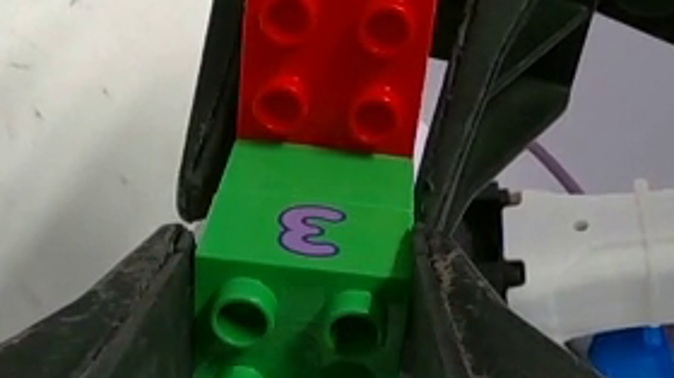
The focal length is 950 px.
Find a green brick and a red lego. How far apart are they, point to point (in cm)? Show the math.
Green brick: at (304, 241), depth ≈ 13.9 cm
Red lego: at (338, 13), depth ≈ 15.6 cm
Offset in the image plane ≈ 3.6 cm
Depth offset = 15.6 − 13.9 = 1.7 cm
Total distance = √(offset in the image plane² + depth offset²) = √(3.6² + 1.7²) = 4.0 cm
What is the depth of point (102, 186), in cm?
48.1
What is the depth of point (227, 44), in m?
0.181
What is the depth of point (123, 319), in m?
0.103
